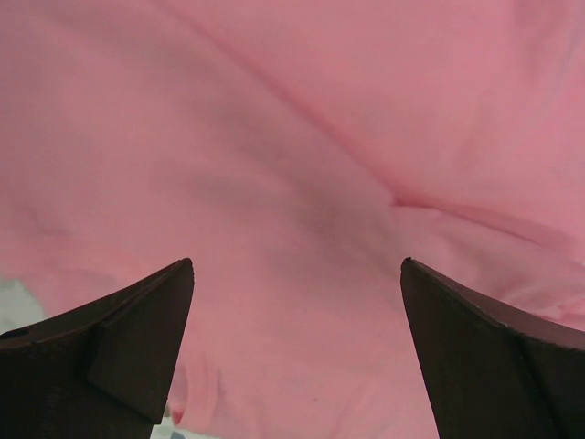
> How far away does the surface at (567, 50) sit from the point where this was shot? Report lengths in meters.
0.18m.
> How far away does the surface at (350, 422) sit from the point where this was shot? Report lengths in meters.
0.27m.
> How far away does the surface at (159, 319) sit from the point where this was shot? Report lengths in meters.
0.11m.
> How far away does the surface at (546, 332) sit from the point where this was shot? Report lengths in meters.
0.07m.
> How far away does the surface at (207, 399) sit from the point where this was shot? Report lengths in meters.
0.27m.
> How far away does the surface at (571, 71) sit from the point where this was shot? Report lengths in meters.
0.18m.
